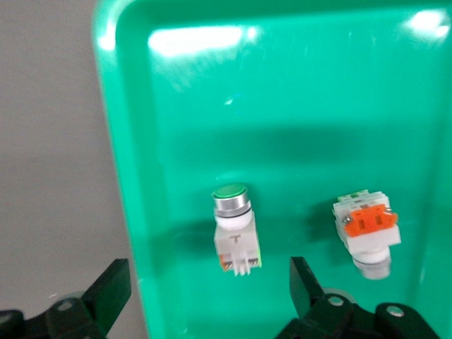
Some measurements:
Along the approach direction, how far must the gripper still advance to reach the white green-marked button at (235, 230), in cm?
3.5 cm
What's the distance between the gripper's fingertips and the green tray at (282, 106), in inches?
5.0 in
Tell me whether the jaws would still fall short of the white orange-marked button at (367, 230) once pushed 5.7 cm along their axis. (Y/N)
N
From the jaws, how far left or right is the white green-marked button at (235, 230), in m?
0.016 m right
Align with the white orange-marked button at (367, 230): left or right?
right
